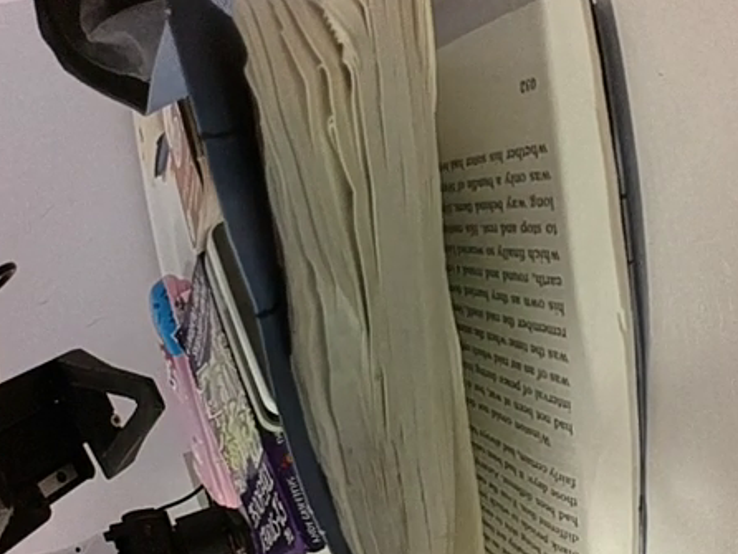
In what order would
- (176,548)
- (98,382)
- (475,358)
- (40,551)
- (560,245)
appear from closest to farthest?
(560,245) → (475,358) → (98,382) → (176,548) → (40,551)

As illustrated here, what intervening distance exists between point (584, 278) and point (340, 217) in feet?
0.178

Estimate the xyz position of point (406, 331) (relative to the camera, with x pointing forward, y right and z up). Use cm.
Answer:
(7.6, 0.5, -0.7)

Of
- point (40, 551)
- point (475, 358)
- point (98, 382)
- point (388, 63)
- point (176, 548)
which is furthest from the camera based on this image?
point (40, 551)

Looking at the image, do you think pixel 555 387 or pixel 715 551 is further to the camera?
pixel 555 387

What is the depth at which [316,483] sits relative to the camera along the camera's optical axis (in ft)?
0.241

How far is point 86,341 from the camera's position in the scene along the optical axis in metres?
0.743

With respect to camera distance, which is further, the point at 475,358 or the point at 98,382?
the point at 98,382

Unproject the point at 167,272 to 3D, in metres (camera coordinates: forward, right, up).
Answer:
(0.705, -0.259, 0.009)

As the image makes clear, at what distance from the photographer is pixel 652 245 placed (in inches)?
3.55

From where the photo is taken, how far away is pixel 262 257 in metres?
0.072

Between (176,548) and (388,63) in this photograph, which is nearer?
(388,63)

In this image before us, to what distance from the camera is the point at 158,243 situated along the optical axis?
0.762m

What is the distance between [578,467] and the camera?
11.4 centimetres

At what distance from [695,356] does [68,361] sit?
265 mm

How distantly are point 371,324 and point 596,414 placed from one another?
0.195 feet

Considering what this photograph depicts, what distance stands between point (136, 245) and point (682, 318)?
0.804 m

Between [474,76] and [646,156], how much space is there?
0.046 meters

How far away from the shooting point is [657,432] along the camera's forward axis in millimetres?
95

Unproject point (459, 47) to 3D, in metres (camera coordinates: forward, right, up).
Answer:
(0.122, 0.020, 0.053)

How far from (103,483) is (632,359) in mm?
822

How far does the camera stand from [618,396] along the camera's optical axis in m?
0.101

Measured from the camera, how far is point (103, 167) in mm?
775
